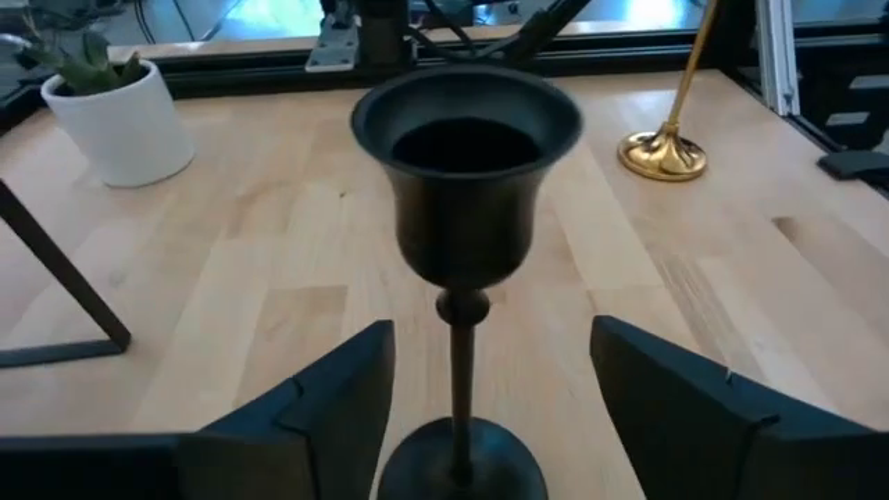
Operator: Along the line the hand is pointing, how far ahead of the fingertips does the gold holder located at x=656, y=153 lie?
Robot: 25.8 cm
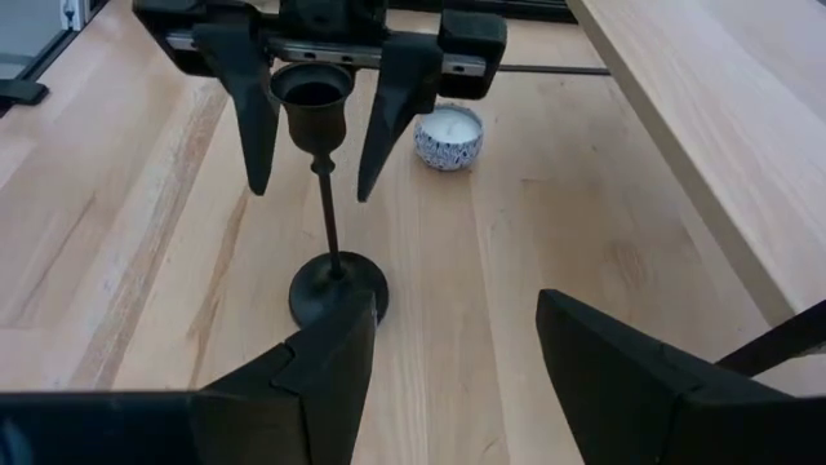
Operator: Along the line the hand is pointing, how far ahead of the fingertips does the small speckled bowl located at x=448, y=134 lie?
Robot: 26.8 cm
